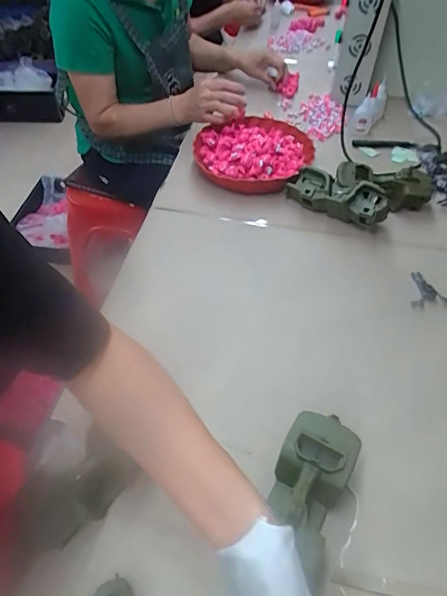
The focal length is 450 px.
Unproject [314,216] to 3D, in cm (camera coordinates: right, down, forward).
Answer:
(17.4, -15.7, 86.4)

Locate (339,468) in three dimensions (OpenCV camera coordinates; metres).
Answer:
(0.127, 0.186, 0.491)

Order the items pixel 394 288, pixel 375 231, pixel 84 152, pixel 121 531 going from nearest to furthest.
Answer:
pixel 121 531
pixel 394 288
pixel 375 231
pixel 84 152

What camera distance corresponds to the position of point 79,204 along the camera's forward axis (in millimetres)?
1306

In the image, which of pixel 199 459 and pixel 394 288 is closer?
pixel 199 459

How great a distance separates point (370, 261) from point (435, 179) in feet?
0.874

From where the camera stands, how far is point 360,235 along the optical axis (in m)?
0.832

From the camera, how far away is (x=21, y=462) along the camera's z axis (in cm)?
51.6

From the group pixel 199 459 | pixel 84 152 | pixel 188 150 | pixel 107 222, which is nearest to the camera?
pixel 199 459

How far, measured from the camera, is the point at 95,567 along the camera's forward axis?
0.486m

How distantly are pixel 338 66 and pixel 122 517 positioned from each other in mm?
1068

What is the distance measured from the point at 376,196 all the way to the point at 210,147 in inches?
13.75

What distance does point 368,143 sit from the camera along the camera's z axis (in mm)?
976

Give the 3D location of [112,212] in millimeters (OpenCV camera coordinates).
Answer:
(-314, -240, 1272)

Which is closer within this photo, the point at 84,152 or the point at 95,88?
the point at 95,88

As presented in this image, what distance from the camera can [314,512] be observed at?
502 millimetres

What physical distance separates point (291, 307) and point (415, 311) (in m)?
0.216

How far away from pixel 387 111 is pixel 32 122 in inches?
79.41

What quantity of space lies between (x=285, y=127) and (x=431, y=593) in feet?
2.819

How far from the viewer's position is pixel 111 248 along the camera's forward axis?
1.344m

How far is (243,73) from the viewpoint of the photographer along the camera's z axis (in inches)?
45.12

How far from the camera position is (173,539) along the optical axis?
0.507 meters

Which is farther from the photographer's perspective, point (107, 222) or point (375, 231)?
point (107, 222)
